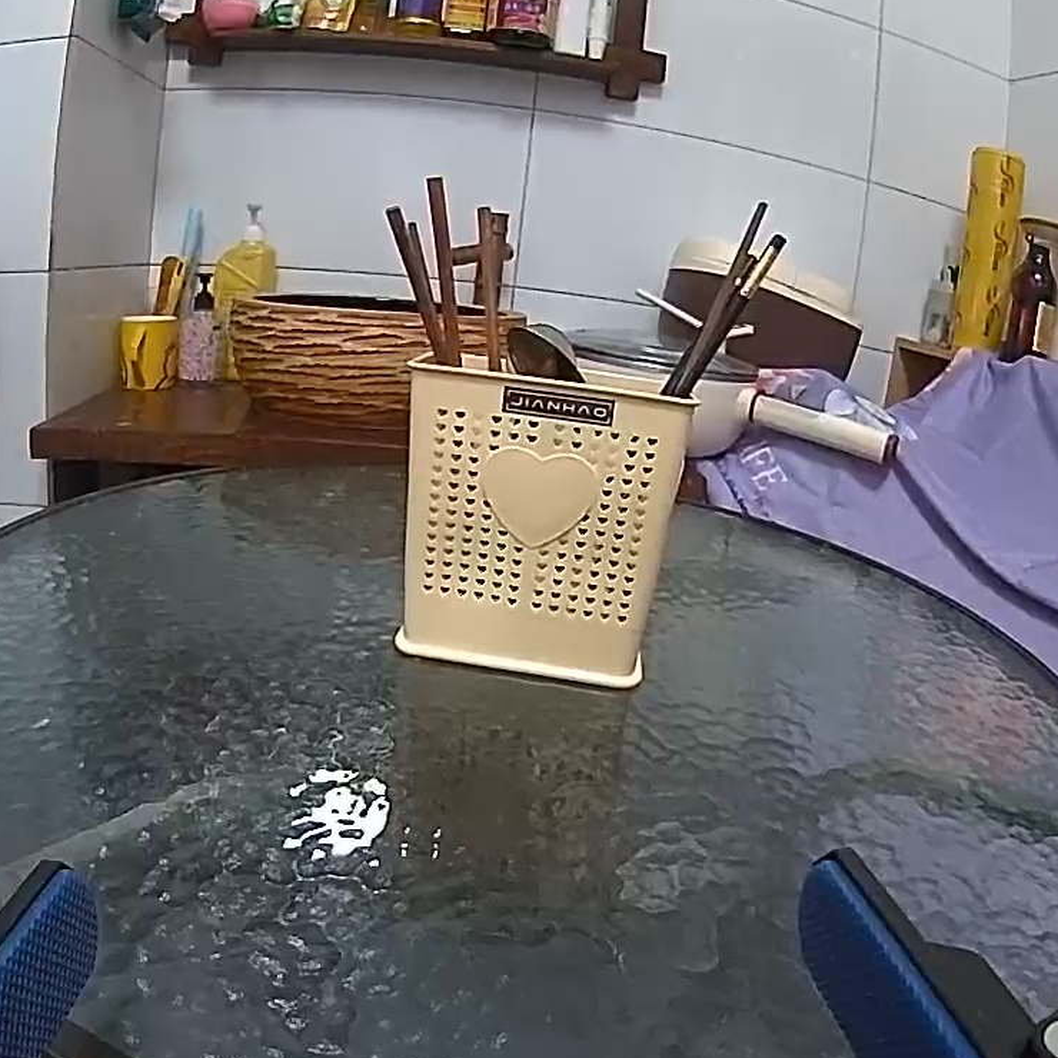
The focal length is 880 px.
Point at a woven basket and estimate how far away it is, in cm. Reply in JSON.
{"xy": [312, 355], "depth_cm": 96.7}
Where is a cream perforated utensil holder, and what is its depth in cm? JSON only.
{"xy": [542, 491], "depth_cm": 42.6}
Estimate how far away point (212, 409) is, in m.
1.077
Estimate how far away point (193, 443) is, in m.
0.954
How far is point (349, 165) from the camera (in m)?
1.255
